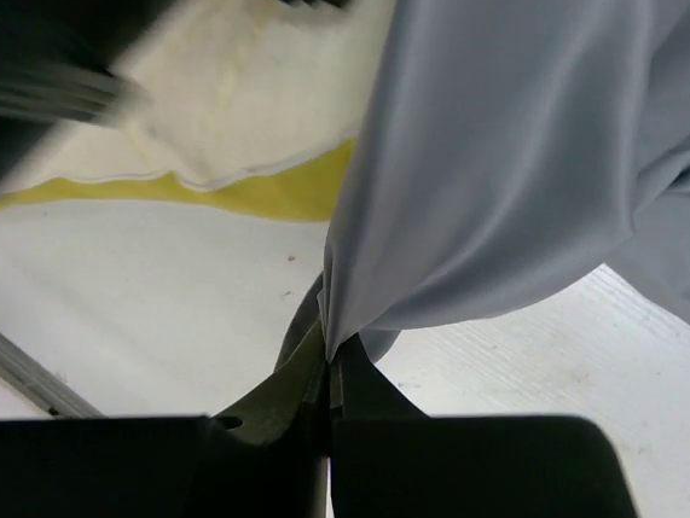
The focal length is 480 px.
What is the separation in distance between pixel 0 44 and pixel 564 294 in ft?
1.068

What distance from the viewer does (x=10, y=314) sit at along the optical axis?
416mm

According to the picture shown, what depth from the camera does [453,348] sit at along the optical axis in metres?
0.340

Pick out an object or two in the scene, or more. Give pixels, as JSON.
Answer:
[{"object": "pillowcase", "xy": [532, 145]}, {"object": "pillow", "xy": [242, 97]}]

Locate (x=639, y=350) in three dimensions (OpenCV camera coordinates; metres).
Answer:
(0.198, 0.062, 0.314)

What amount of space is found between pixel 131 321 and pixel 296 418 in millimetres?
359

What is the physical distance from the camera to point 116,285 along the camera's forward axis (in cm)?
39.2

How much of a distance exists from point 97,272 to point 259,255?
143 mm

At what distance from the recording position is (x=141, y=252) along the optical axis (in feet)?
1.264

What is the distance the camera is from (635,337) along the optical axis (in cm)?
31.4

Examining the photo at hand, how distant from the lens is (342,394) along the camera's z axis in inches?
3.41

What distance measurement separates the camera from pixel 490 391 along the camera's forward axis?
1.105 ft

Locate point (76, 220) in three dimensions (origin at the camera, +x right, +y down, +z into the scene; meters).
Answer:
(-0.221, -0.032, 0.396)

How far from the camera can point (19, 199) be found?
0.402 meters

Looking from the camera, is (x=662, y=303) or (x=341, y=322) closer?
(x=341, y=322)

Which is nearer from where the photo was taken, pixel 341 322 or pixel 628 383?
pixel 341 322

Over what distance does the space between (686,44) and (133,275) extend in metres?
0.389

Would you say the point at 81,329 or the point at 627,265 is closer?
the point at 627,265
